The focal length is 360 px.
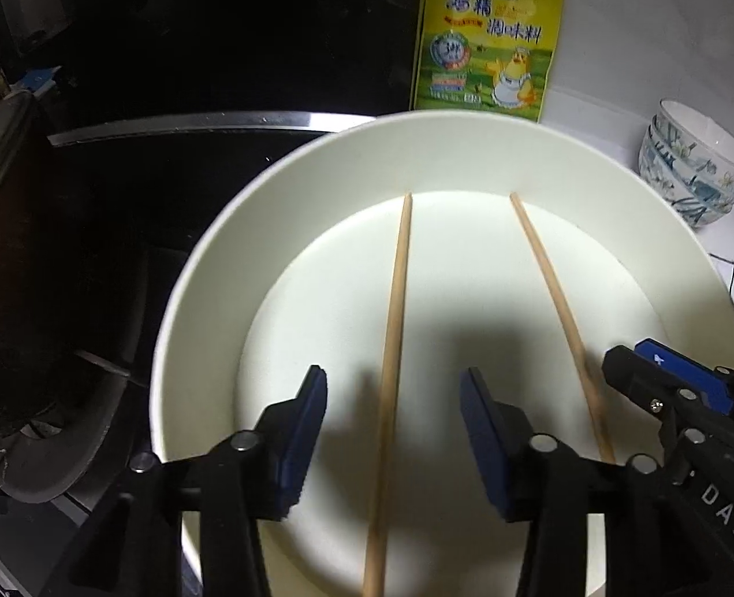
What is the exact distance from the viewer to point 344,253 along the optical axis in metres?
0.20

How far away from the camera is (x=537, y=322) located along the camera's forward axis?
180mm

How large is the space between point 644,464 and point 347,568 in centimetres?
13.1

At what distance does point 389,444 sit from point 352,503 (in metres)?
0.03

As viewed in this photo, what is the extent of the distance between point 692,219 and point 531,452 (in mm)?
309

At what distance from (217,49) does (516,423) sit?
1.121 feet

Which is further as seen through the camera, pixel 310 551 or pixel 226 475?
pixel 310 551

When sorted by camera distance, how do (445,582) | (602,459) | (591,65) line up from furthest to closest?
(591,65)
(602,459)
(445,582)

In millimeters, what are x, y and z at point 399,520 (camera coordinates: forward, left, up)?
(138, -13, -101)

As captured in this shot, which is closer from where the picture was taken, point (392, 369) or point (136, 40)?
point (392, 369)

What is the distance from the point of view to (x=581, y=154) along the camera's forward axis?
0.17m

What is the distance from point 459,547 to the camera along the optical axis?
0.13 m

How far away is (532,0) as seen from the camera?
0.20 metres

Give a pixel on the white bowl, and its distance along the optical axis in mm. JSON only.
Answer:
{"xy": [209, 302], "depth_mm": 144}

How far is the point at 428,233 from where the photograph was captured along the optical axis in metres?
0.21

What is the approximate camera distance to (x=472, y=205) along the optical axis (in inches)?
8.49

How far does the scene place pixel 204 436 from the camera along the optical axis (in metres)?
0.13

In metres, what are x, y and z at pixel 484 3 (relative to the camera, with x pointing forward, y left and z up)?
(0.214, -0.096, 0.254)
